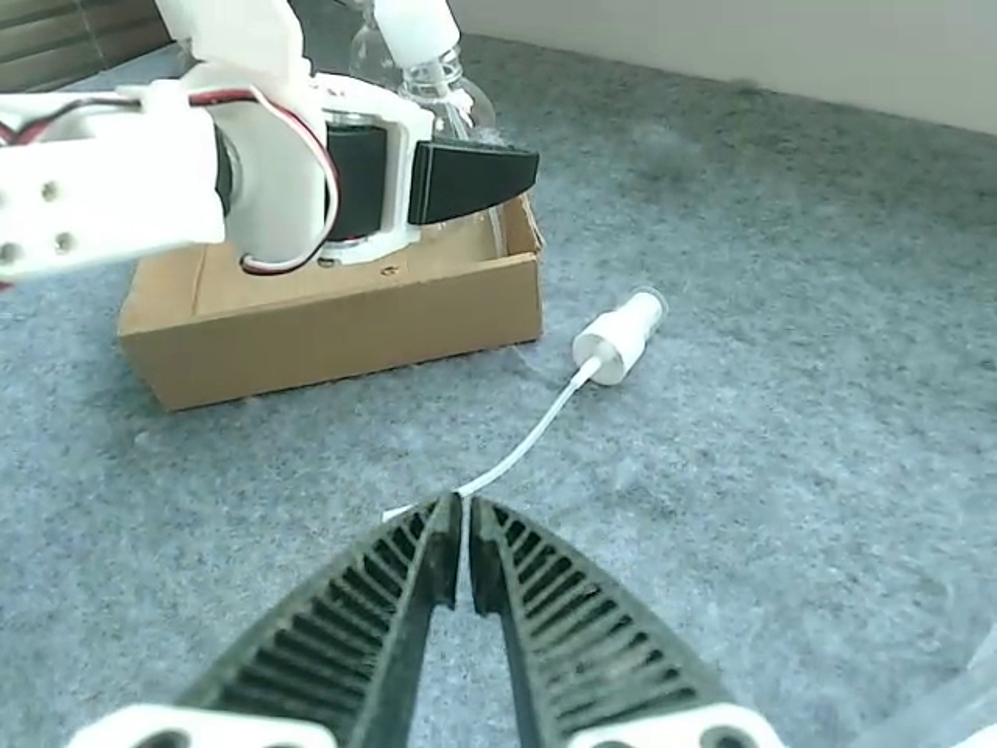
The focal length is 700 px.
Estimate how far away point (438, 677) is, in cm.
19.2
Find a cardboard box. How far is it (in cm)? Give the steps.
Location: (212, 334)
Edge pixels: (121, 341), (538, 260)
Apparent span = sqrt((538 - 121)^2 + (341 - 260)^2) = 425 px
True span: about 14.8 cm
Depth = focal length * true span / apparent span = 700 * 14.8 / 425 = 24.4 cm
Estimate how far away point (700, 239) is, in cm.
32.8
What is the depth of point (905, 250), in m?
0.308
